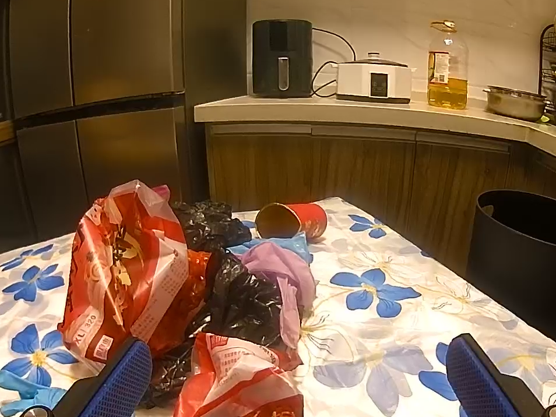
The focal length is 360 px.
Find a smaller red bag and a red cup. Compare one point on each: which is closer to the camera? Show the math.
Smaller red bag: pixel (238, 395), depth ≈ 20.4 cm
Red cup: pixel (277, 219), depth ≈ 50.1 cm
Comparison: 20.4 < 50.1
Closer: smaller red bag
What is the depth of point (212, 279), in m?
0.291
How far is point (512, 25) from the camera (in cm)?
115.3
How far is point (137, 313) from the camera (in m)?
0.222
